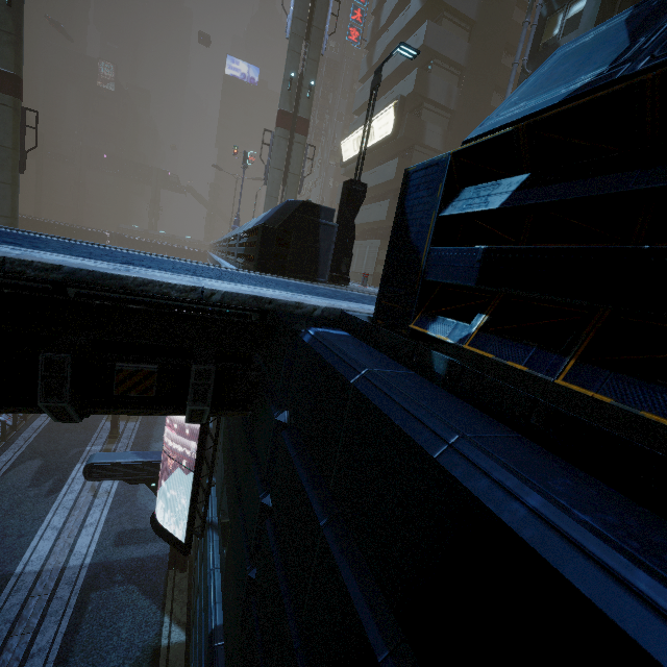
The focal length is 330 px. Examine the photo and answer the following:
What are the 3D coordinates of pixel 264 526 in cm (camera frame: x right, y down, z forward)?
(-68, 191, 329)

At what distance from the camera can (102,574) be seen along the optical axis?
12383 mm

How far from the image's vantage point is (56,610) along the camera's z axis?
432 inches

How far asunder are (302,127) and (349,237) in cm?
1712

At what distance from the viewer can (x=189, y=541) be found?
852cm

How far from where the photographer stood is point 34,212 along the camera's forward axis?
2987 inches

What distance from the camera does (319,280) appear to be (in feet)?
30.2

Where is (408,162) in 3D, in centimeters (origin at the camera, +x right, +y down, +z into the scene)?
(558, -1284, 2497)

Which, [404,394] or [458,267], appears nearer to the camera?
[404,394]

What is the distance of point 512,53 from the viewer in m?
26.6

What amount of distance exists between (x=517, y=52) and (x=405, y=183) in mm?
17645

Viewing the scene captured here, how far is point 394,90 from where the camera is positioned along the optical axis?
86.6 ft

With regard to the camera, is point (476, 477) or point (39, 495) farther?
point (39, 495)

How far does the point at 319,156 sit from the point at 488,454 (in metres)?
58.3

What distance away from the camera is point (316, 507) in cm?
221

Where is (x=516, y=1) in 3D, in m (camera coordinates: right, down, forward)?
(13.75, -24.95, 25.06)

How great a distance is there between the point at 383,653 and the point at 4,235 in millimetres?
5824

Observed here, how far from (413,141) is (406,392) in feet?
92.5

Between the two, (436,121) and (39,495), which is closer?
(39,495)

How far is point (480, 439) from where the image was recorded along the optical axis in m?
1.26

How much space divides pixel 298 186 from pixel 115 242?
4209cm

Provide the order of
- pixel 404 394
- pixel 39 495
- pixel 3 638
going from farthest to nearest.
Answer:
pixel 39 495 > pixel 3 638 > pixel 404 394

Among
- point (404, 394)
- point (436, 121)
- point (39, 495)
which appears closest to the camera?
point (404, 394)
